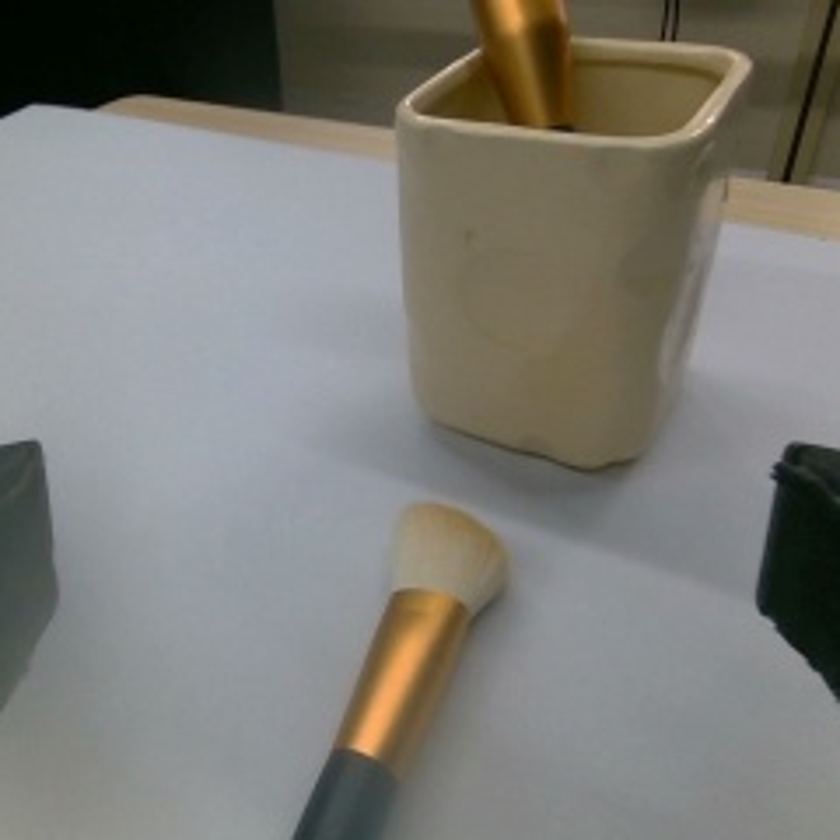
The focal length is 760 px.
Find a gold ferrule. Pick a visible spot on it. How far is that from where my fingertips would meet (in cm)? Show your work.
Where the fingertips would meet: pixel (394, 476), depth ~ 11.2 cm
Gold ferrule: pixel (425, 621), depth ~ 19.0 cm
Forward = object depth - fingertip depth = 19.0 - 11.2 = 7.8 cm
Right of the fingertips ~ 1.4 cm
Down from the fingertips ~ 4.2 cm
Distance = sqrt(forward**2 + right**2 + down**2) = sqrt(7.8**2 + 1.4**2 + 4.2**2) = 9.0 cm
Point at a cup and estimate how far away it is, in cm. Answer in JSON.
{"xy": [561, 218], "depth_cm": 18.9}
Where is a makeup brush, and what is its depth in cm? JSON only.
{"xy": [446, 551], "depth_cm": 20.2}
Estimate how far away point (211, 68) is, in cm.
129.7
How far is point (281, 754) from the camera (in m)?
0.184
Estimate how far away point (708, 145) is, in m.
0.178
